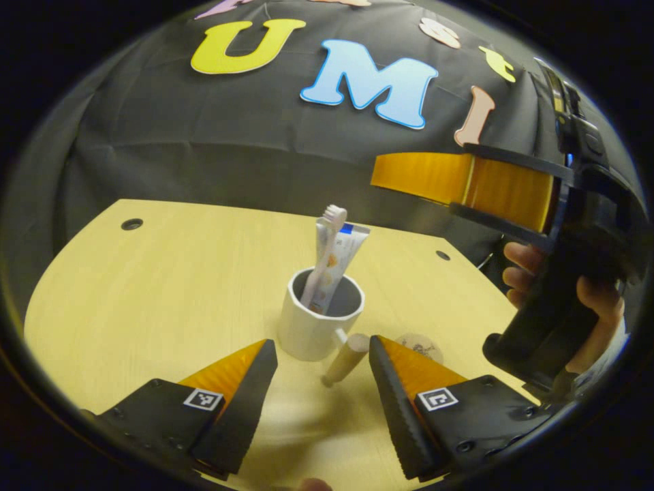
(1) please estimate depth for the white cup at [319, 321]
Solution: Roughly 200 mm.
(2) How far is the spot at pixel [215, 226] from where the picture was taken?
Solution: It's 480 mm away.
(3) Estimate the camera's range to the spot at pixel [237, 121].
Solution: Close to 482 mm.
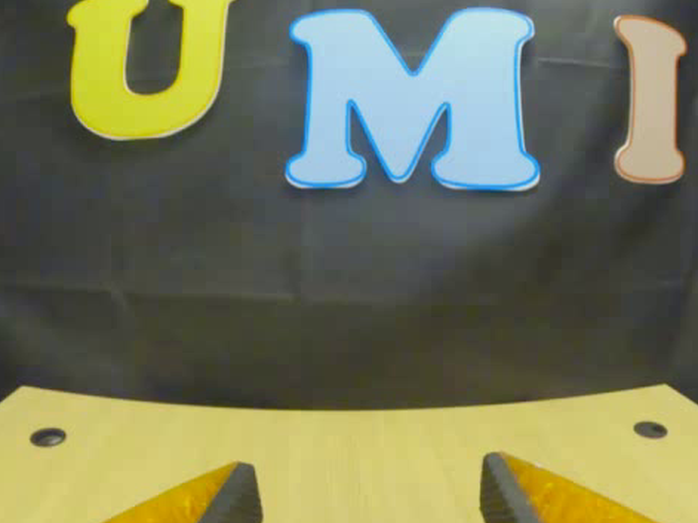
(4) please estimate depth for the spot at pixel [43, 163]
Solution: Roughly 719 mm.
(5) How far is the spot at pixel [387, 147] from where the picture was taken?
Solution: It's 704 mm away.
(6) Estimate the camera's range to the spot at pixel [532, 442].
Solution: Close to 609 mm.
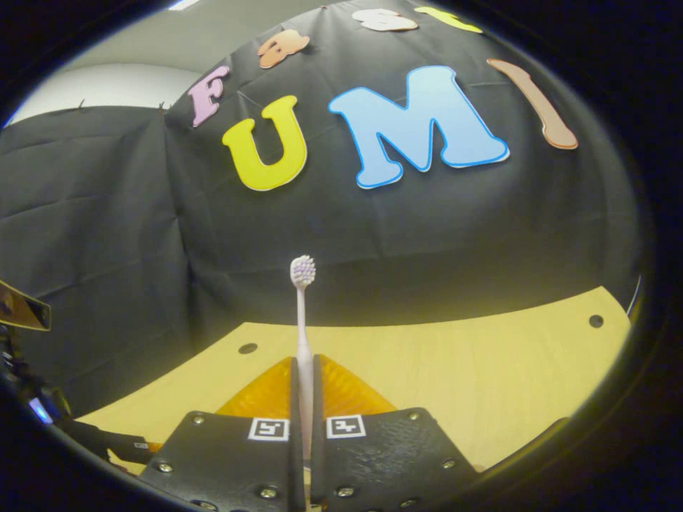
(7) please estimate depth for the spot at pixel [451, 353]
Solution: Roughly 377 mm.
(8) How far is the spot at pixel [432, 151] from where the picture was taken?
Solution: It's 426 mm away.
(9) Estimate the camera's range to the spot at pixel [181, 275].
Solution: Close to 769 mm.
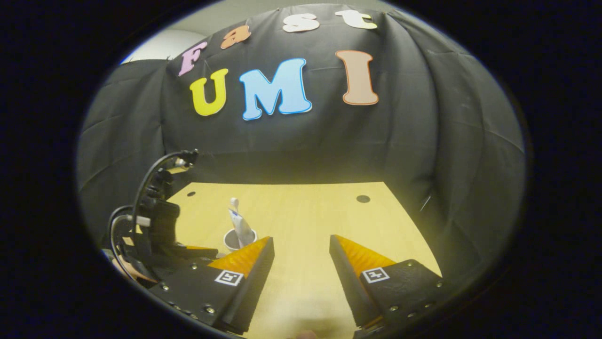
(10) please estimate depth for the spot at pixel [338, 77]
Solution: Roughly 493 mm.
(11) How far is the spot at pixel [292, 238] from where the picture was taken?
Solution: It's 397 mm away.
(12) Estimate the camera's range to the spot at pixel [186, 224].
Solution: Close to 446 mm.
